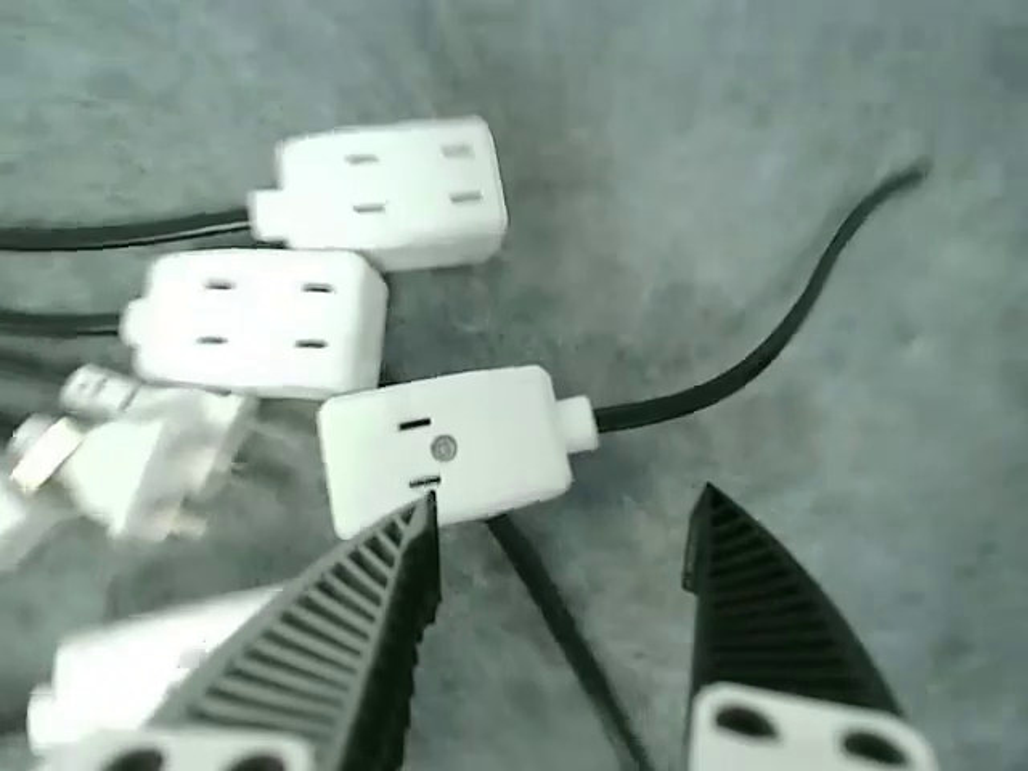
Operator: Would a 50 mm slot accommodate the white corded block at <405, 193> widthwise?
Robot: Yes.
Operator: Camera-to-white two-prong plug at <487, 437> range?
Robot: 146 mm.
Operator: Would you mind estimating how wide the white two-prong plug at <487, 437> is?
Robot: 29 mm.
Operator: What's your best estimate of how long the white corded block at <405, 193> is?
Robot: 55 mm.
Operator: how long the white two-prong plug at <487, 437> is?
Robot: 57 mm.
